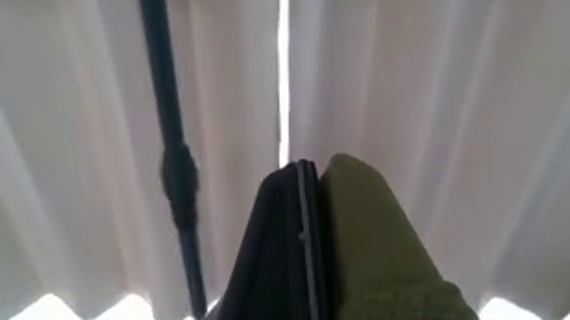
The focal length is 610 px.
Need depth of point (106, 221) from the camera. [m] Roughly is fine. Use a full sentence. The camera is separated from point (106, 221) by 1.07m.
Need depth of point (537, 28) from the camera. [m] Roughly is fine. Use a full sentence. The camera is separated from point (537, 28) by 0.76m.
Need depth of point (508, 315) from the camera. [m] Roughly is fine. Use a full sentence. The camera is separated from point (508, 315) by 1.28m.
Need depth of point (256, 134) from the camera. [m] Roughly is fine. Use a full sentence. The camera is separated from point (256, 134) by 0.89m.
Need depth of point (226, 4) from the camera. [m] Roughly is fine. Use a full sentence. The camera is separated from point (226, 4) by 0.74m.
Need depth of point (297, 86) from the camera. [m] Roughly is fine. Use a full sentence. The camera is separated from point (297, 86) by 0.81m.
